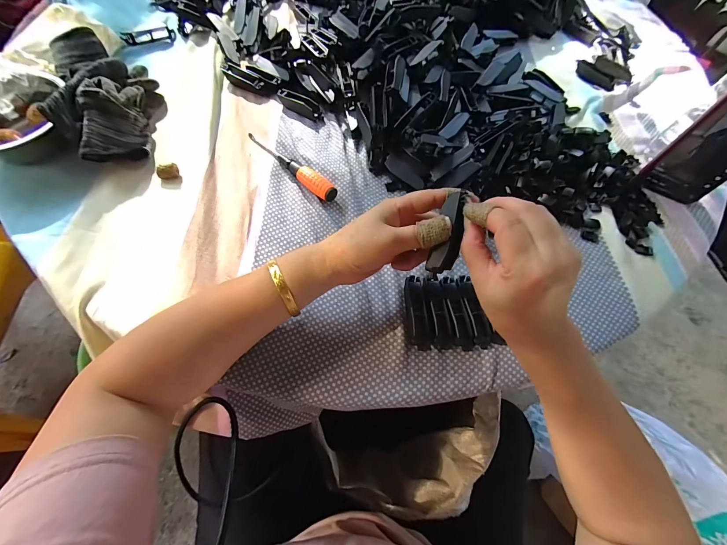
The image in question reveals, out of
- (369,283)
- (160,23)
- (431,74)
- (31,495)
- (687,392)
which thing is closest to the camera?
(31,495)

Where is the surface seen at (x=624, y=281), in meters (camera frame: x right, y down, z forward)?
(0.297, 0.011, 0.353)

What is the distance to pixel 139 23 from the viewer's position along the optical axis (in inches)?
20.53

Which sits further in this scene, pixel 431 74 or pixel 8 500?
pixel 431 74

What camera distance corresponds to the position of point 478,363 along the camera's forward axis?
30.7 centimetres

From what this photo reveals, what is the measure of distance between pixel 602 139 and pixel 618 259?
17.7 centimetres

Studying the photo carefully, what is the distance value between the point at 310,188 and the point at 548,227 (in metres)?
0.26

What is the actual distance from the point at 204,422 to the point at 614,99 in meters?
0.73

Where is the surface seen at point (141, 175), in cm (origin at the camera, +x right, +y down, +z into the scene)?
(-28.4, -12.5, 39.7)

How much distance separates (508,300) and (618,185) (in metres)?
0.31

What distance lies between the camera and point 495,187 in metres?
0.38

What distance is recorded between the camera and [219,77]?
460mm

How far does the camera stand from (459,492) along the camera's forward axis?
0.43m

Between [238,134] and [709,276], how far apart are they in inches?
75.52

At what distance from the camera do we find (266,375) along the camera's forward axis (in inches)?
11.57

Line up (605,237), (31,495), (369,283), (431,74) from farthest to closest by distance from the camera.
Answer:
(431,74), (605,237), (369,283), (31,495)

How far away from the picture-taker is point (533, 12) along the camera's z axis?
21.36 inches

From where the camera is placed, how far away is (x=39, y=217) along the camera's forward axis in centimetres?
37.2

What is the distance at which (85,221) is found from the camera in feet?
1.18

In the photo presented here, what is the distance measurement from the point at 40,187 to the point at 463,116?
0.55m

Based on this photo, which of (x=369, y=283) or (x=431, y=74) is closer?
(x=369, y=283)

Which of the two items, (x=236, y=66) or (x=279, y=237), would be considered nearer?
(x=279, y=237)

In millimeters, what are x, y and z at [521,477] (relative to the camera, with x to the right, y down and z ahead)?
(263, 342, 515)
